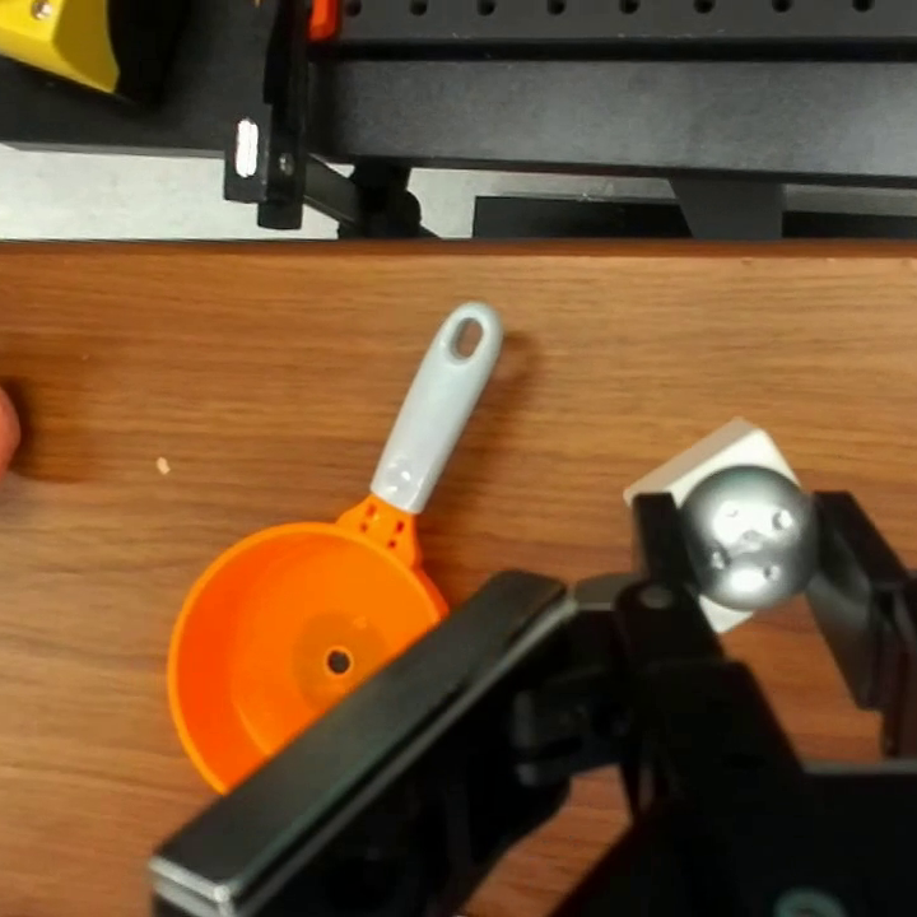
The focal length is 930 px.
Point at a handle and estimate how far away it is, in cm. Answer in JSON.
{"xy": [451, 380], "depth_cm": 26.7}
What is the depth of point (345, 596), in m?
0.303
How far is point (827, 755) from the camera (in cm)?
27.7
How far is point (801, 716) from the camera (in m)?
0.278
